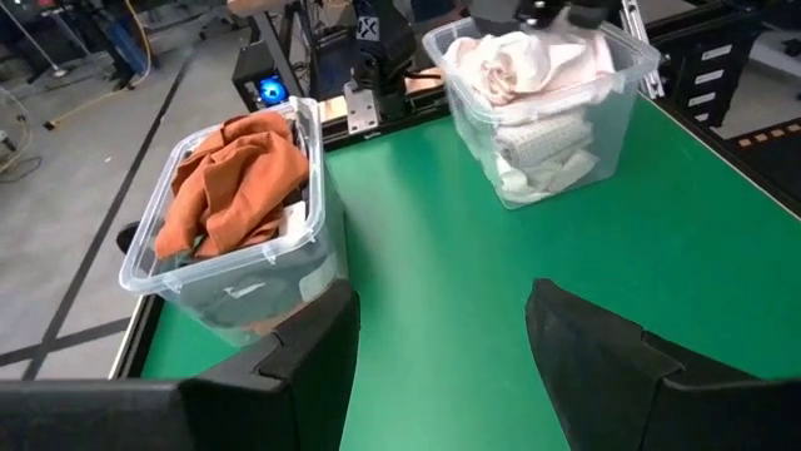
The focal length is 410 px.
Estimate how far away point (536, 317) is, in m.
0.10
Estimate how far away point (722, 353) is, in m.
0.34
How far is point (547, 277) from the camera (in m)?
0.43
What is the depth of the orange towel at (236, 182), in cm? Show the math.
Actual size ≈ 17.7 cm
Edge pixels: (194, 254), (277, 114)
Size in the image = √((277 − 194)² + (254 − 114)²) = 163 px
Distance = focal length × actual size / size in the image = 410 × 17.7 / 163 = 44.5 cm
